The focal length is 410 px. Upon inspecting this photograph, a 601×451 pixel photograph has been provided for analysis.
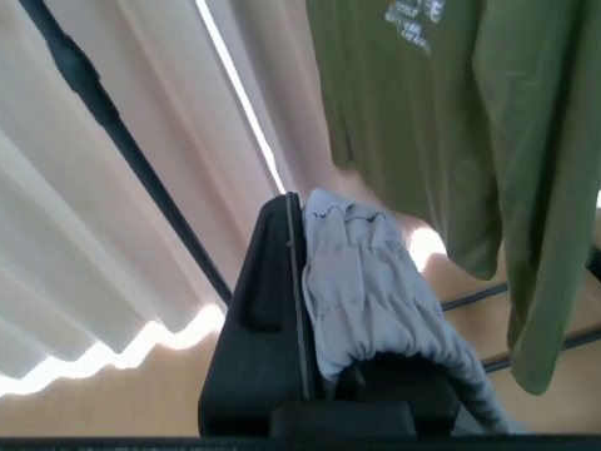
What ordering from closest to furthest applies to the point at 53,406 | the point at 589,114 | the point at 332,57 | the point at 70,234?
the point at 589,114
the point at 332,57
the point at 70,234
the point at 53,406

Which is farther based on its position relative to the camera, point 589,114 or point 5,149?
point 5,149

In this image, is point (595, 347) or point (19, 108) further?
point (595, 347)

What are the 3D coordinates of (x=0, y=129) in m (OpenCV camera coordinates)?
(-0.482, -0.154, 0.612)

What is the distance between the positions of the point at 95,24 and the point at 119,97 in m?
0.111

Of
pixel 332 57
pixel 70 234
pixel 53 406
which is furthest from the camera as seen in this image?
pixel 53 406

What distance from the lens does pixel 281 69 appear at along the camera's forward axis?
26.93 inches

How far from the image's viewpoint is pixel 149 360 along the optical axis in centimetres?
110.7

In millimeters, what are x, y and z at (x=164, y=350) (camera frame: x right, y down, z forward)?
(-384, 351, 1114)

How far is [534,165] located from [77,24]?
23.46 inches

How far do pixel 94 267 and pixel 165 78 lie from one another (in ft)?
1.528

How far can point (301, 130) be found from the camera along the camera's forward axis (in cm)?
78.6

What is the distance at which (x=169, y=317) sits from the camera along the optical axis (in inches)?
40.48

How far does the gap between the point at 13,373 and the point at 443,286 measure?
1190 millimetres

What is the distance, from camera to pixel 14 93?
1.903 feet

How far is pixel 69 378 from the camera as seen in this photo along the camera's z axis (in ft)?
3.722

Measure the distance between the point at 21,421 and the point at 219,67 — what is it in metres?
1.133

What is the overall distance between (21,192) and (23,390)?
0.772 meters

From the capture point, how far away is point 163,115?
686 mm

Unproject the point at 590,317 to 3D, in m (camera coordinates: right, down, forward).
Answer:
(0.592, 0.189, 0.864)

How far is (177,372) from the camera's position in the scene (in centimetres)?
105.6

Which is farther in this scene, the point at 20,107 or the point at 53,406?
the point at 53,406

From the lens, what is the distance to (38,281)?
861 millimetres
